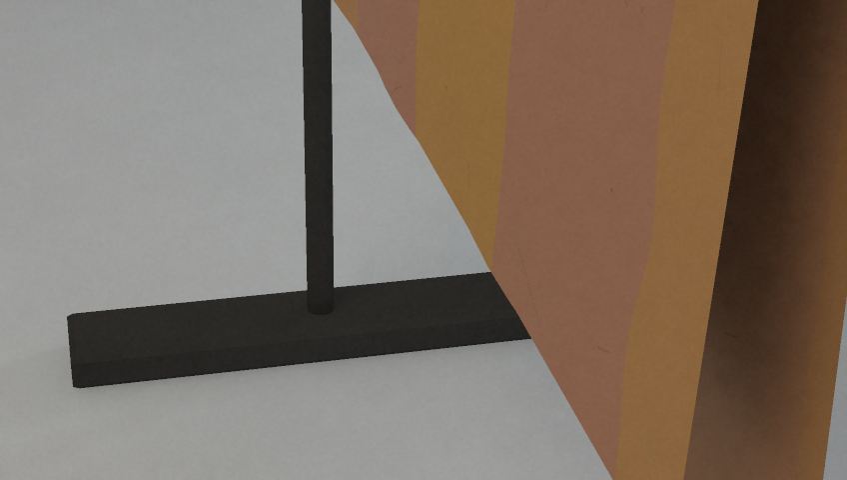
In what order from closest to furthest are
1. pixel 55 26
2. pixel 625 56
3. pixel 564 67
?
pixel 625 56, pixel 564 67, pixel 55 26

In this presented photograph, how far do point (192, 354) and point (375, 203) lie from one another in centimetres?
13.9

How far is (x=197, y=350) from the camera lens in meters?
0.49

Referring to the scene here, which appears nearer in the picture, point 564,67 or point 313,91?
point 564,67

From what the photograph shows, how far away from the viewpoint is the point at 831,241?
0.592 ft

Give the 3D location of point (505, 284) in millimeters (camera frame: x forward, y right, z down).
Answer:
(252, 13, 7)

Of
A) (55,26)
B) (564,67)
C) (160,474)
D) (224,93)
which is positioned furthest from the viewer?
(55,26)

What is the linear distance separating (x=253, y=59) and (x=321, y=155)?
0.895 ft

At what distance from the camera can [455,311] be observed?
1.683 feet

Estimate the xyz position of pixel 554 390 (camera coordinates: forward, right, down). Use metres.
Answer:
(0.494, 0.041, 0.047)

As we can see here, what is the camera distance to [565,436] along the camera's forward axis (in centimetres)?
47.2

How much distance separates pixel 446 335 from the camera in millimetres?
511

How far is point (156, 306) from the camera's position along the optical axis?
512mm

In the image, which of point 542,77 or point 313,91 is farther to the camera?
point 313,91

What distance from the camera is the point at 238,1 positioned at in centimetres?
82.0

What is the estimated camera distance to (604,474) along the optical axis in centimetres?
45.5

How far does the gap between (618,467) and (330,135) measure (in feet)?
0.95

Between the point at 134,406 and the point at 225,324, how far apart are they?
0.04 metres

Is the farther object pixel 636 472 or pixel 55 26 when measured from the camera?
pixel 55 26

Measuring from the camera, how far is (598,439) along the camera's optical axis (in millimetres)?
213

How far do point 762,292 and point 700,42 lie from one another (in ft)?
0.14

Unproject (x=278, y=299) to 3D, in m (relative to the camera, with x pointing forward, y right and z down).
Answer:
(0.518, -0.047, 0.019)

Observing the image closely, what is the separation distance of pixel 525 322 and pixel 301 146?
42.3 centimetres
